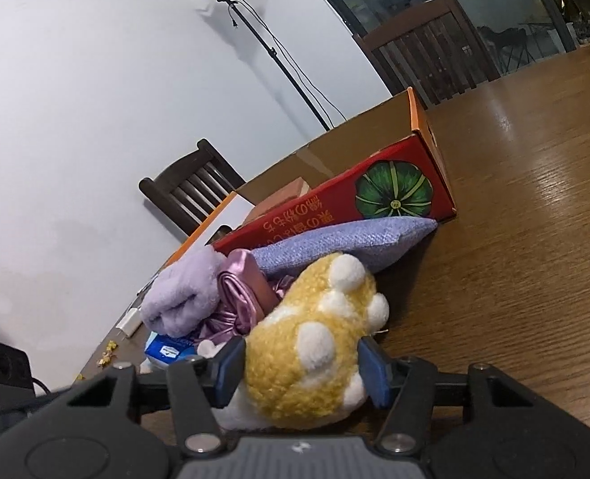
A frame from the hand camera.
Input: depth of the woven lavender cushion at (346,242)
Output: ~189 mm
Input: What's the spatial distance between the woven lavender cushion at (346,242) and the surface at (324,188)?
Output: ~68 mm
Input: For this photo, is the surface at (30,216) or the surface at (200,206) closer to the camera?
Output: the surface at (30,216)
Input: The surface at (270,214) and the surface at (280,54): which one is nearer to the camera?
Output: the surface at (270,214)
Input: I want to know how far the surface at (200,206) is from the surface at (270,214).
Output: ~848 mm
